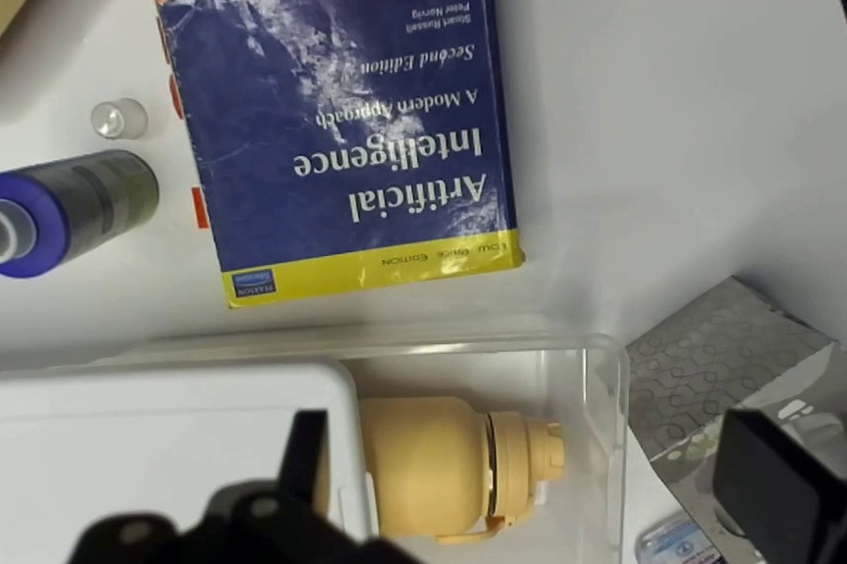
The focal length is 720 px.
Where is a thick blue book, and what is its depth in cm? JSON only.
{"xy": [349, 147], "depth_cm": 40.9}
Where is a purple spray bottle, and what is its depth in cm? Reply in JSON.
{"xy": [65, 210], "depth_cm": 33.7}
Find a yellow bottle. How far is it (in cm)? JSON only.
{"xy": [428, 465], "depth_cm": 45.6}
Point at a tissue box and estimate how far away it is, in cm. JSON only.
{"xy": [722, 357], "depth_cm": 43.0}
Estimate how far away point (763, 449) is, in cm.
13.9
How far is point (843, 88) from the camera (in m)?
0.45
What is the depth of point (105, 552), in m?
0.10
